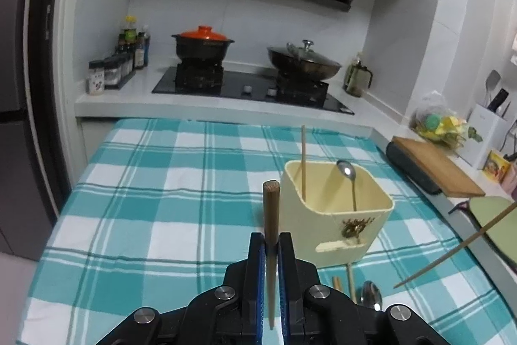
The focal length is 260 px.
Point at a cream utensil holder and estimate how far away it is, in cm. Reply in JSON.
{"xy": [329, 234], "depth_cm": 35.1}
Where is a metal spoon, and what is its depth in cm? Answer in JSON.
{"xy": [344, 166], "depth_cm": 44.3}
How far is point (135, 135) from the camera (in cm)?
63.2
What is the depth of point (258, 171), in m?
0.60
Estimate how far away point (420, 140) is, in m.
0.92
